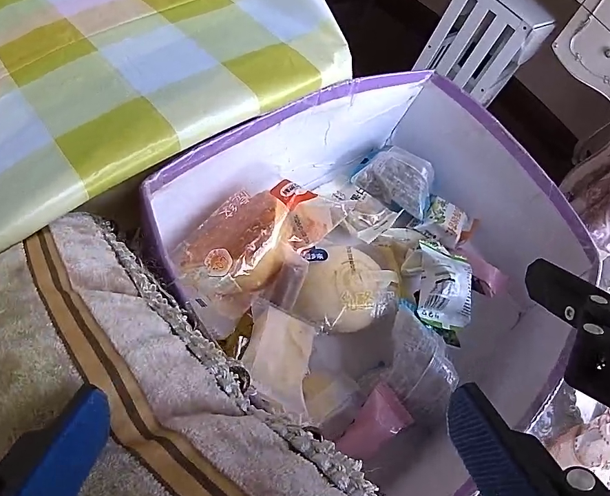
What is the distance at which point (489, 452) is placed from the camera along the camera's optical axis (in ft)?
0.27

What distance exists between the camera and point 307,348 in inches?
10.80

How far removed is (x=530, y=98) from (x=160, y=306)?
180.1 cm

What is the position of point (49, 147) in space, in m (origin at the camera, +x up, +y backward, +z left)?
(0.053, -0.183, 0.128)

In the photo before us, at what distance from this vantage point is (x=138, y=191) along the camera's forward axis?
21.1 centimetres

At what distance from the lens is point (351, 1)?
5.261 feet

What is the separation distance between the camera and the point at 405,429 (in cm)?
29.7

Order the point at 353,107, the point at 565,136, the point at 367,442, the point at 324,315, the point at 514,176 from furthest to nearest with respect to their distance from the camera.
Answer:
the point at 565,136
the point at 514,176
the point at 353,107
the point at 324,315
the point at 367,442

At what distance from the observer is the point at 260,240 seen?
0.926 ft

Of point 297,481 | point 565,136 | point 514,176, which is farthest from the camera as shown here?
point 565,136

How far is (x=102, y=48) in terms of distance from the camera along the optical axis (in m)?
0.23

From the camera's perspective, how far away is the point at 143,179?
217 mm

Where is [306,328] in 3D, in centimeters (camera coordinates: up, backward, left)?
(-5.5, -28.9, -0.1)

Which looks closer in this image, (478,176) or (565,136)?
(478,176)

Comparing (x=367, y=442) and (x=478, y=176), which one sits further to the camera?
(x=478, y=176)

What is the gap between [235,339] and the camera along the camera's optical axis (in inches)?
10.51

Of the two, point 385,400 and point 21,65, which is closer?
point 21,65

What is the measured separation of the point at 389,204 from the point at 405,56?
4.281 feet

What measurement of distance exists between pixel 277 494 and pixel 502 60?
118.1 centimetres

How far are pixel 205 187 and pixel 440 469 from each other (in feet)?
0.80

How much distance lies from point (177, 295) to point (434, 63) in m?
1.18

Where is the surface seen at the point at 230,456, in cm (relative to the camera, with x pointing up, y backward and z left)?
(-5.6, -10.4, 2.0)

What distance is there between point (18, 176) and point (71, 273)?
0.07 m
